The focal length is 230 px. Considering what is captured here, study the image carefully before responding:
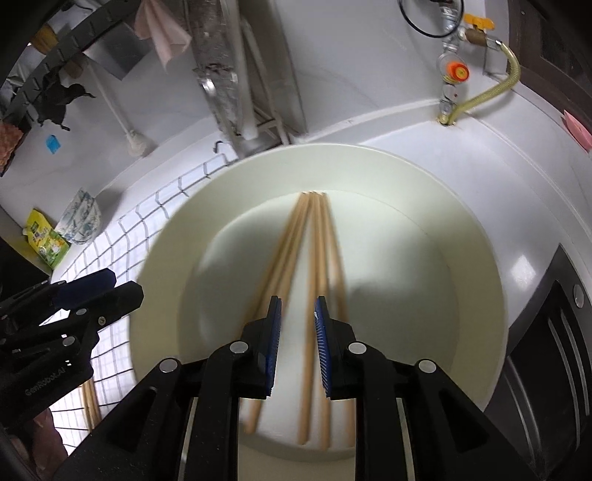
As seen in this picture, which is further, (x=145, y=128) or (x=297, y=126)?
(x=145, y=128)

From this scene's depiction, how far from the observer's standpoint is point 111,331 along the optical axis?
23.3cm

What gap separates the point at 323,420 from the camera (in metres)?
0.133

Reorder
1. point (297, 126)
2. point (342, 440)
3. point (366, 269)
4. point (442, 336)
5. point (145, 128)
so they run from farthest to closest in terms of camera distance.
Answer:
point (145, 128), point (297, 126), point (366, 269), point (442, 336), point (342, 440)

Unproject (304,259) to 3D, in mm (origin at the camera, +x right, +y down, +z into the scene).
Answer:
(6, 7, 204)

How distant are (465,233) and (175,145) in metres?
0.539

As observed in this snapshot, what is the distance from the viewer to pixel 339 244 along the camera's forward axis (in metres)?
0.204

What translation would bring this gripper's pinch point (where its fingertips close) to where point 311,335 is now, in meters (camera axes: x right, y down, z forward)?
(0.010, 0.028, 0.040)

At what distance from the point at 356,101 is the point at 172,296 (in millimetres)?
339

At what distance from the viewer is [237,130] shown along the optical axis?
263mm

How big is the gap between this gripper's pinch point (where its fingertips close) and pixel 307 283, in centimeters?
6.4

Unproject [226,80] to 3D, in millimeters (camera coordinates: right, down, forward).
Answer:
(-85, -207, 207)

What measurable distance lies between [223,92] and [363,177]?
198mm

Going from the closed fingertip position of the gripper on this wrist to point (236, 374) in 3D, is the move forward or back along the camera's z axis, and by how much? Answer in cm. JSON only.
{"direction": "back", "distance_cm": 6.1}

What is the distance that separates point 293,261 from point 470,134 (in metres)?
0.405

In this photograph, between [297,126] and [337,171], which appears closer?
[337,171]

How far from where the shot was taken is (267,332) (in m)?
0.094

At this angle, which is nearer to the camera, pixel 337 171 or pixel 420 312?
pixel 420 312

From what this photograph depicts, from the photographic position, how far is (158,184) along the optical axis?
38.6 cm

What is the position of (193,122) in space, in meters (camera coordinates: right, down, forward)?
(-0.229, -0.287, 0.405)

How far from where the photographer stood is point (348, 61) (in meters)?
0.210

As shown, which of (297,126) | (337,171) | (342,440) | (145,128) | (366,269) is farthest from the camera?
(145,128)

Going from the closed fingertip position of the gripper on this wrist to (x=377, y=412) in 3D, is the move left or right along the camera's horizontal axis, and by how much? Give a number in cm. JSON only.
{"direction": "right", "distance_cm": 2.1}

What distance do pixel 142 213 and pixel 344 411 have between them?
382 mm

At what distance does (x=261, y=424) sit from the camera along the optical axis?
139mm

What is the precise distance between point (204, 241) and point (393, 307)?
196mm

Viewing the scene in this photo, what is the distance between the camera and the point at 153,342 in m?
0.156
